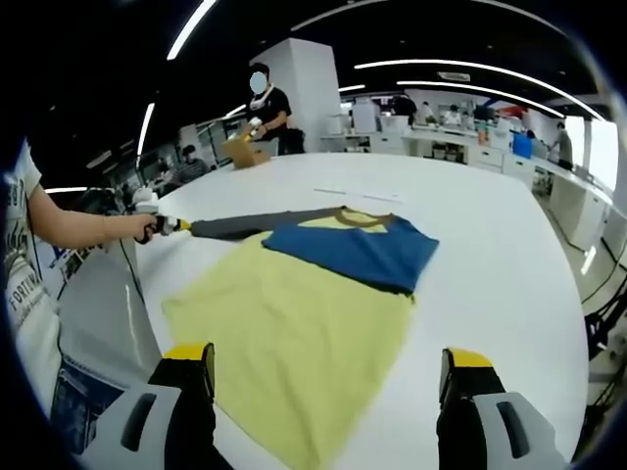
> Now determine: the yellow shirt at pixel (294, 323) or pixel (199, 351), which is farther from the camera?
The yellow shirt at pixel (294, 323) is the more distant one.
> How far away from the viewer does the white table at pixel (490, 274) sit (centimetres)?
It's about 24.1 centimeters away.
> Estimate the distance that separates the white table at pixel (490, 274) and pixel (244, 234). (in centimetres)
Looks like 49.5 centimeters.
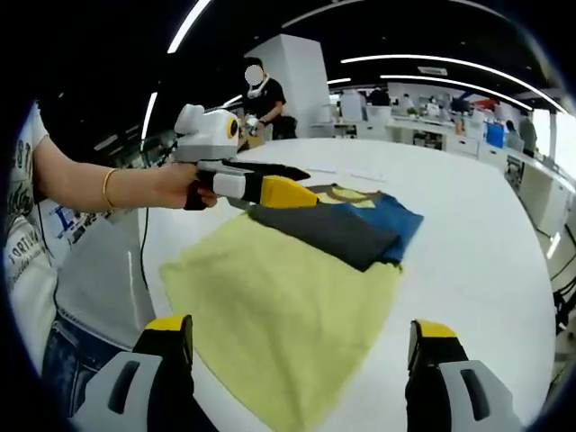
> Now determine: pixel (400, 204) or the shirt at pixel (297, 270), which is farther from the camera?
Pixel (400, 204) is the more distant one.
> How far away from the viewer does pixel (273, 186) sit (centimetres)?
It's about 18.7 centimeters away.
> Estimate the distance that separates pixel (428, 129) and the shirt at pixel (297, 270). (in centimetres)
Looks like 233.8 centimeters.
